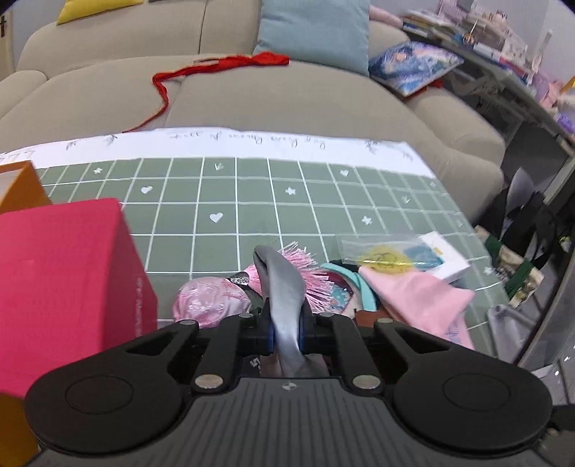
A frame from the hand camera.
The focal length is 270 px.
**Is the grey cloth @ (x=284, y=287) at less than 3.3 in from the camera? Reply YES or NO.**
NO

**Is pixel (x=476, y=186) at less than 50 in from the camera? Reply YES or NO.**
YES

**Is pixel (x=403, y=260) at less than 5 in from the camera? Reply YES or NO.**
NO

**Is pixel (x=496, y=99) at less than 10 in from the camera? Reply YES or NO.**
NO

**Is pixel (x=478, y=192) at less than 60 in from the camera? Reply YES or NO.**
YES

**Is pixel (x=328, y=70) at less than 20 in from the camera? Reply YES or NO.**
NO

